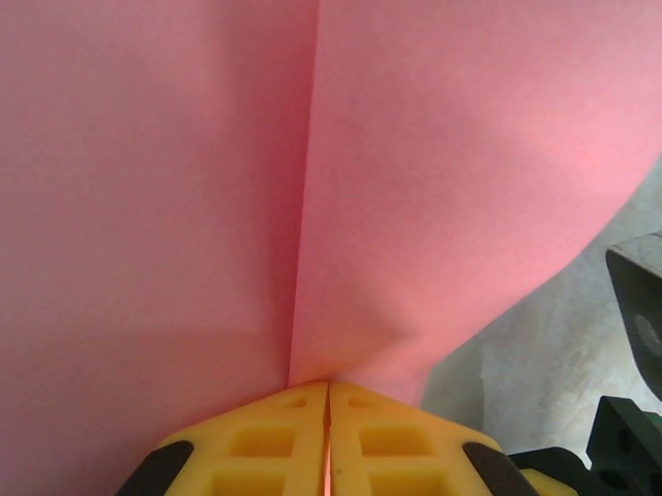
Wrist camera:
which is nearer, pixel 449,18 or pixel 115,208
pixel 115,208
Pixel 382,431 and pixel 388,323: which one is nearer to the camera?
pixel 382,431
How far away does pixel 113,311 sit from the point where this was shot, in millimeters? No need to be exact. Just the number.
64
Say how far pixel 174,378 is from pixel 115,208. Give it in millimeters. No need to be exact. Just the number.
31
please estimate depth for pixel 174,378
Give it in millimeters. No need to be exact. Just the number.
72
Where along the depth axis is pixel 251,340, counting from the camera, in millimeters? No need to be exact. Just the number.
79
